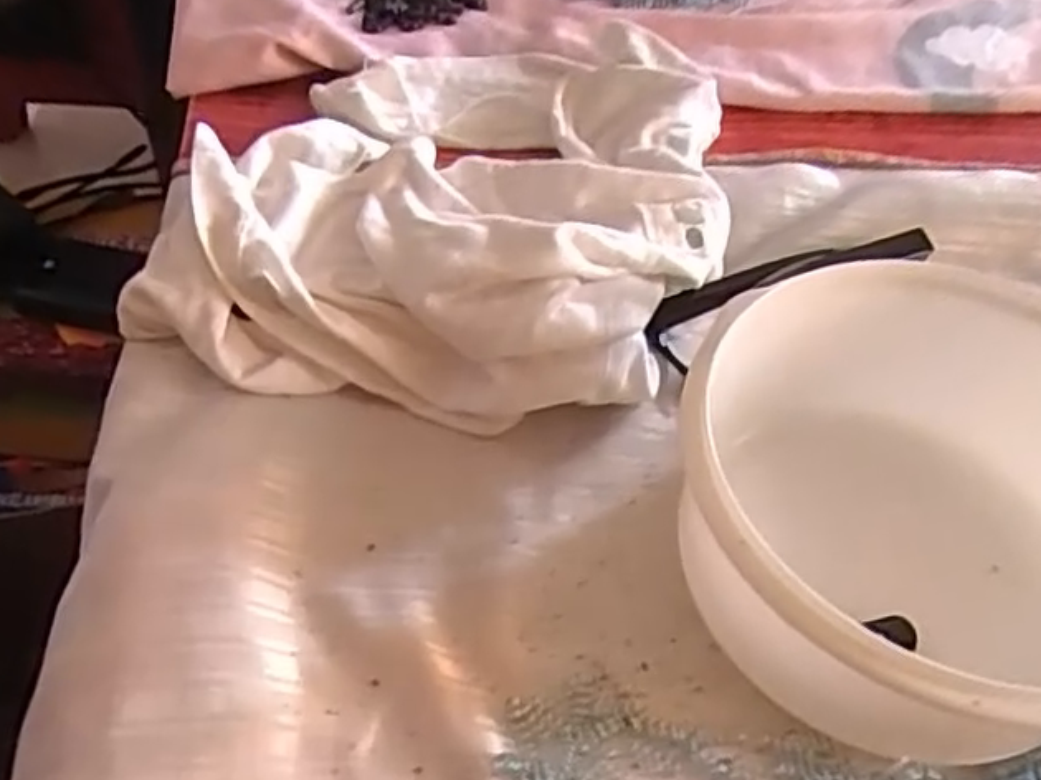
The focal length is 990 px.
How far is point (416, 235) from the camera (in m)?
0.409
